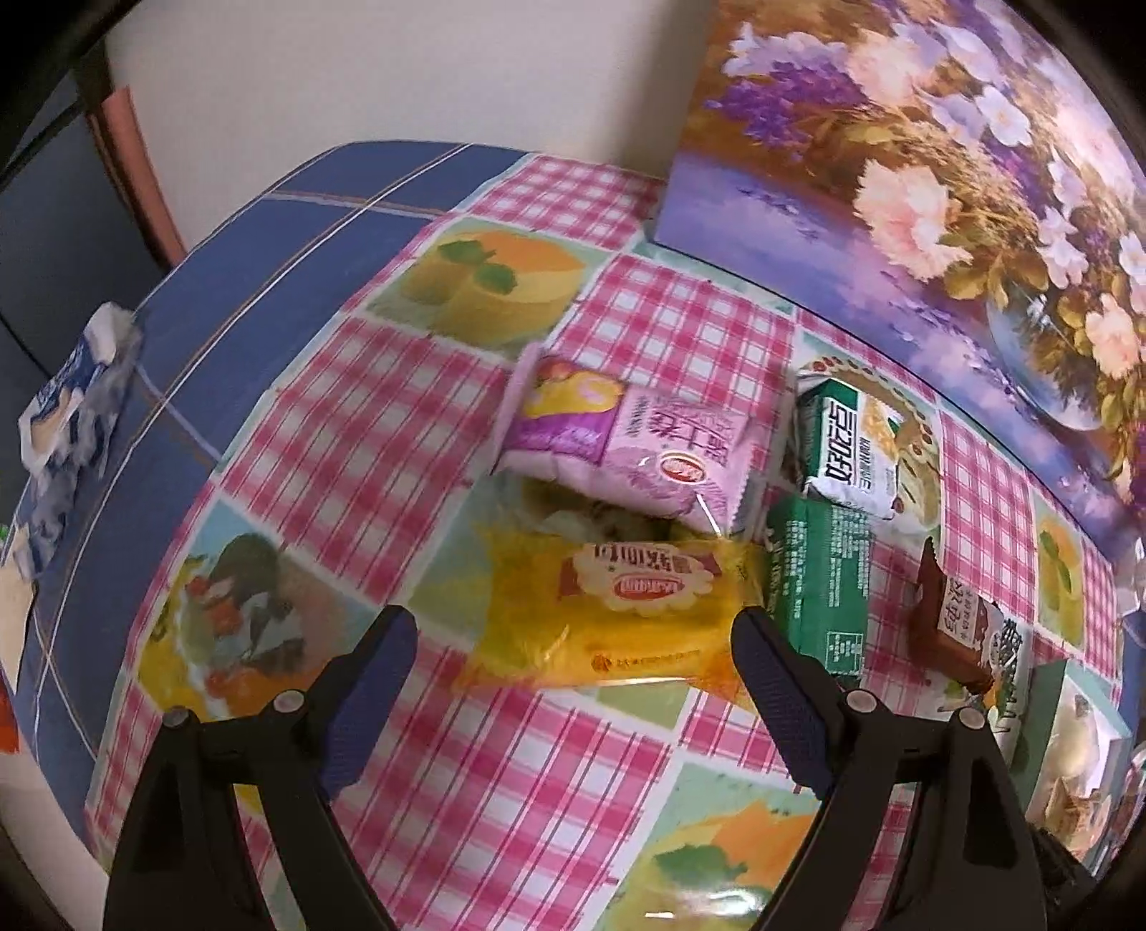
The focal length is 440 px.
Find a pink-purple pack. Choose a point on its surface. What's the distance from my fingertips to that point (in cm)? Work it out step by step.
Where the fingertips would meet: pixel (570, 606), depth ≈ 13.1 cm
Pink-purple pack: pixel (622, 444), depth ≈ 15.8 cm
Forward = object depth − fingertip depth = 15.8 − 13.1 = 2.7 cm
Right of the fingertips ≈ 1.9 cm
Down from the fingertips ≈ -5.2 cm
Straight-line distance = √(forward² + right² + down²) = √(2.7² + 1.9² + (-5.2)²) = 6.2 cm
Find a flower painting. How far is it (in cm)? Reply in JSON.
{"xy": [801, 160], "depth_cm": 18.2}
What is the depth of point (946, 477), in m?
0.204
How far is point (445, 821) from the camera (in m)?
0.129
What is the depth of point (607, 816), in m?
0.134
